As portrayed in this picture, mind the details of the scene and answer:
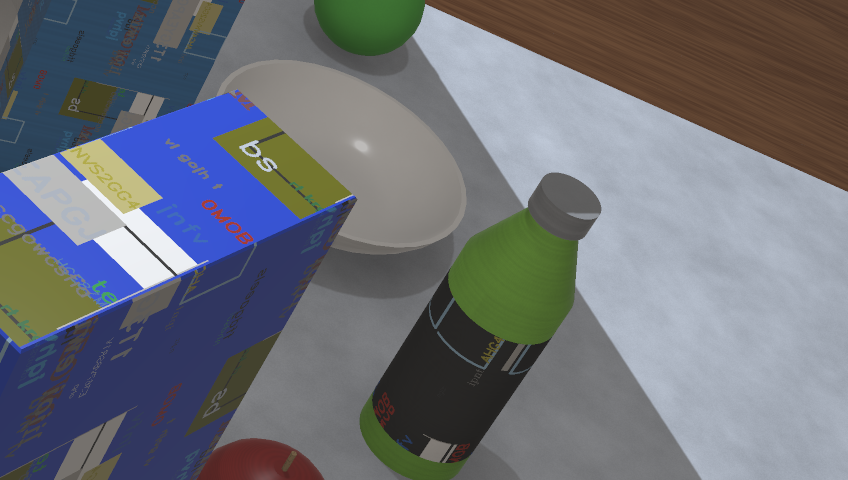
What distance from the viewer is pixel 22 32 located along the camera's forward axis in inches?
36.33

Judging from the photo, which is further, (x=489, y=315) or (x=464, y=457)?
(x=464, y=457)

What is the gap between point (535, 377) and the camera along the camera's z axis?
3.435 feet

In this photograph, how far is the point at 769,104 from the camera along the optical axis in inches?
112.47

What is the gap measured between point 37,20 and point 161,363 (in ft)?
1.004

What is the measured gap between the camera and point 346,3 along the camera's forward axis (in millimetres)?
1160

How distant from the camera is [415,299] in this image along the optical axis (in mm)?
1050

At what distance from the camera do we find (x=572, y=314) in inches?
43.50

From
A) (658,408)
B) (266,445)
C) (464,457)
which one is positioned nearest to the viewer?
(266,445)

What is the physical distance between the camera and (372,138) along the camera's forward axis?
1.117 m

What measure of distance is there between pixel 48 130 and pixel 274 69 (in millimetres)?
186

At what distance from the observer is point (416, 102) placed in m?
1.195

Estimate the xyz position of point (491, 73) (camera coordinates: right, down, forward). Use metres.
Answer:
(0.043, -0.106, 1.261)

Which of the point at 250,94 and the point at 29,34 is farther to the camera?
the point at 250,94

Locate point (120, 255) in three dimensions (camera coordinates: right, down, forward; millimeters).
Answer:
(-92, 5, 603)

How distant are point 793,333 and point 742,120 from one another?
161.9cm

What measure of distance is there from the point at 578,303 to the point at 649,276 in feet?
0.237

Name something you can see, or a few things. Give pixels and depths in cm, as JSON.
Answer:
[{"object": "bottle", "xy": [480, 334], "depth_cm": 89.1}]
